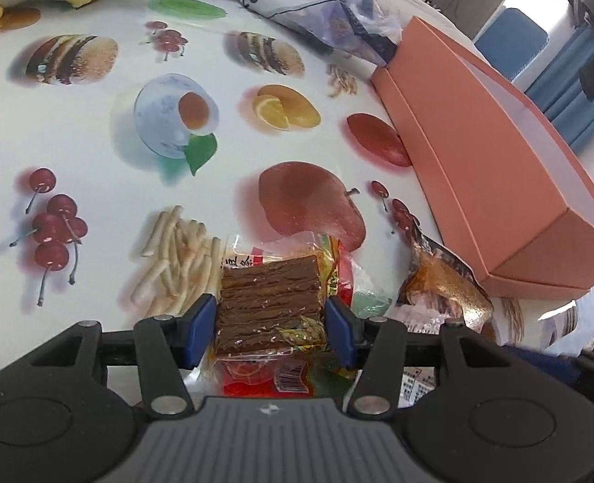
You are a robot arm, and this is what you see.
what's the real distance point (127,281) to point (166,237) 36mm
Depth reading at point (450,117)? 305mm
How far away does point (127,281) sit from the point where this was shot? 157mm
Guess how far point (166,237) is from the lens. 182mm
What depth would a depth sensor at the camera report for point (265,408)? 62mm
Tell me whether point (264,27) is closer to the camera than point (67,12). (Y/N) N
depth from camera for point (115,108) 218mm
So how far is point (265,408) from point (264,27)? 465mm
